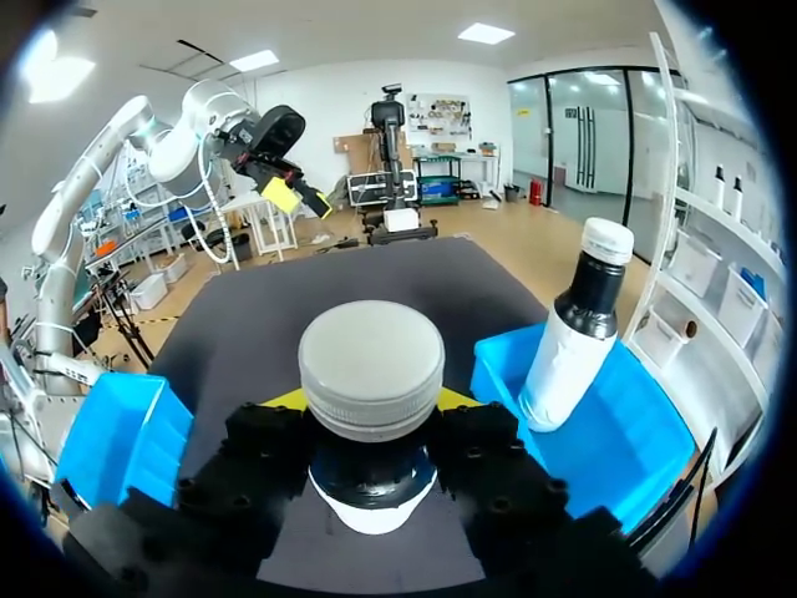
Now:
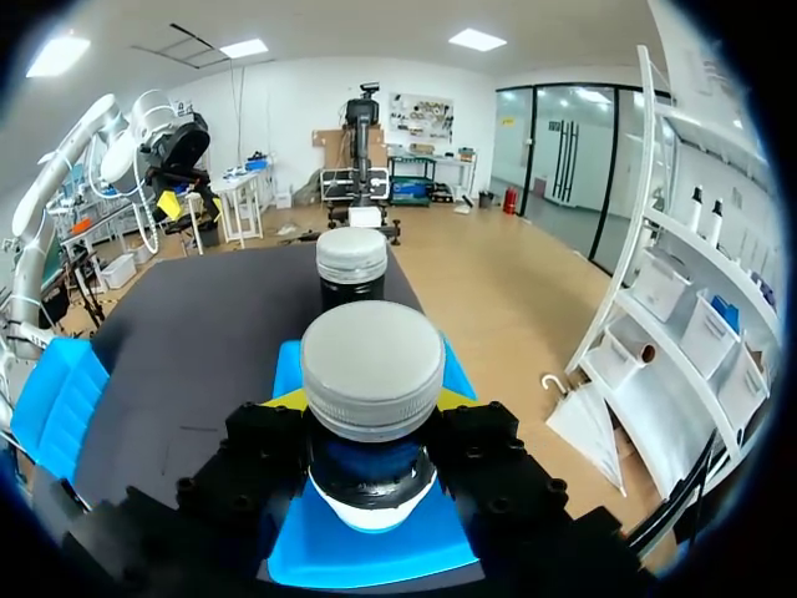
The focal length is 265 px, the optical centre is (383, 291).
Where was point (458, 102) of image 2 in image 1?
[473, 98]
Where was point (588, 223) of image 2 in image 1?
[613, 208]
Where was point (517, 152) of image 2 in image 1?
[536, 143]
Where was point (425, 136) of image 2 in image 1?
[445, 134]
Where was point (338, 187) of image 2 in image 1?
[367, 192]
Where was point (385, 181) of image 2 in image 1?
[413, 182]
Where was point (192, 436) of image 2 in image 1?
hidden
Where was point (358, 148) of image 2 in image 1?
[388, 151]
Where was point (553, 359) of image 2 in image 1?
hidden
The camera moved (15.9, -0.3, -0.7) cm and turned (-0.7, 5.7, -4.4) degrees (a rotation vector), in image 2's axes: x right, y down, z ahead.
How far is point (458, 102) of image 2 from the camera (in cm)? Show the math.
Same point in image 1: (473, 98)
Lens distortion: too large to triangulate
Depth ≈ 348.6 cm
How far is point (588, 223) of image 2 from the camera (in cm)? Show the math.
Same point in image 1: (613, 208)
Lens distortion: too large to triangulate
Depth ≈ 250.1 cm
